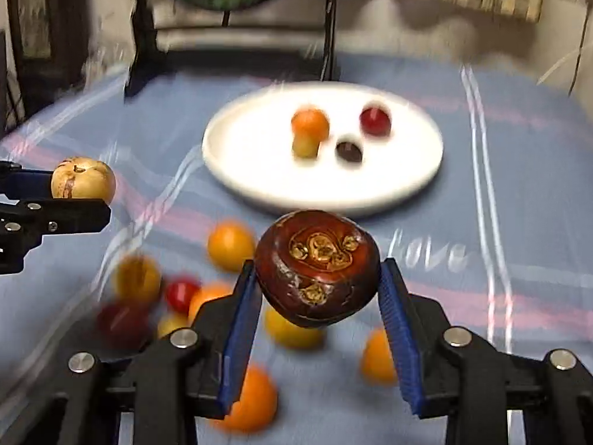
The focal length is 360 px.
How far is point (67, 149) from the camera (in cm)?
40.5
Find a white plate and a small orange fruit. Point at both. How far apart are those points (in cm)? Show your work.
White plate: pixel (246, 140), depth ≈ 41.5 cm
Small orange fruit: pixel (253, 413), depth ≈ 15.7 cm
Difference in the image plane ≈ 17.5 cm
Depth difference = 41.5 - 15.7 = 25.8 cm
Distance = sqrt(difference in the image plane^2 + depth difference^2) = sqrt(17.5^2 + 25.8^2) = 31.2 cm
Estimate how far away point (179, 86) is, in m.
0.566
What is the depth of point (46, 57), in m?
1.266
